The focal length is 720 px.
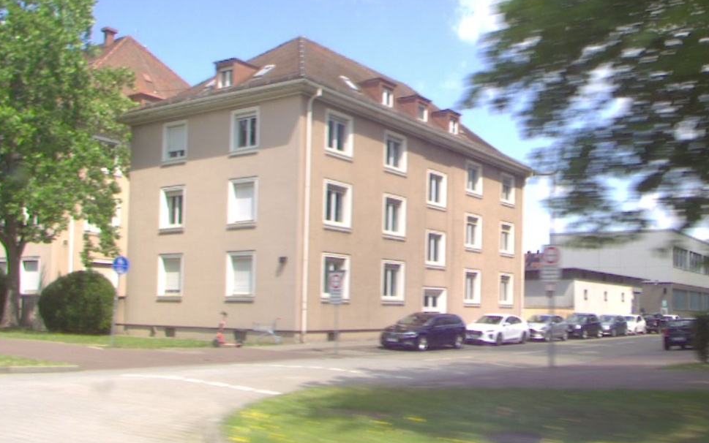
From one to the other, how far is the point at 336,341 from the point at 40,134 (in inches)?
601

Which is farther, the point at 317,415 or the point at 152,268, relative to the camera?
the point at 152,268

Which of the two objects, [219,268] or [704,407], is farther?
[219,268]

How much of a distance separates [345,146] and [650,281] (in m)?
52.0

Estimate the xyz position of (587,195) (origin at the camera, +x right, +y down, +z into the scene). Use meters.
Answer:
(2.84, -0.32, 8.51)

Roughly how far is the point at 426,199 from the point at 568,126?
26744 mm

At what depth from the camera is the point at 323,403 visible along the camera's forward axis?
35.6 ft

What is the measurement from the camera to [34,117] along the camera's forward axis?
29.6m

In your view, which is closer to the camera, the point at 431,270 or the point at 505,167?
the point at 431,270

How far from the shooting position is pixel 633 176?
8008 mm

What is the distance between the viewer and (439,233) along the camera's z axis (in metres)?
37.5

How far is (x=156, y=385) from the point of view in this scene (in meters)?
14.3

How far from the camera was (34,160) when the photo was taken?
30.7 metres

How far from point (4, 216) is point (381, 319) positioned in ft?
53.5

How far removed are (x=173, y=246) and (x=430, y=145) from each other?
13344mm

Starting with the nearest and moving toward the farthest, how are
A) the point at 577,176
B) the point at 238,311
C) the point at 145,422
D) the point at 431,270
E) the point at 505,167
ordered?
the point at 577,176 → the point at 145,422 → the point at 238,311 → the point at 431,270 → the point at 505,167

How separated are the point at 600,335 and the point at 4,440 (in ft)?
133

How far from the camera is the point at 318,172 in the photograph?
30.6m

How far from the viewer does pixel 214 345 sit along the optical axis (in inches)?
1021

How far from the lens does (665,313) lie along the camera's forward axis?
7125 cm

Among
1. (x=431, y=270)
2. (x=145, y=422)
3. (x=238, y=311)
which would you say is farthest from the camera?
(x=431, y=270)

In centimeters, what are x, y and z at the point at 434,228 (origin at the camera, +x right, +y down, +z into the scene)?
(421, 36, 3719)

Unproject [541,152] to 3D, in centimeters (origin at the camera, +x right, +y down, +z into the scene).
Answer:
(240, -86, 903)
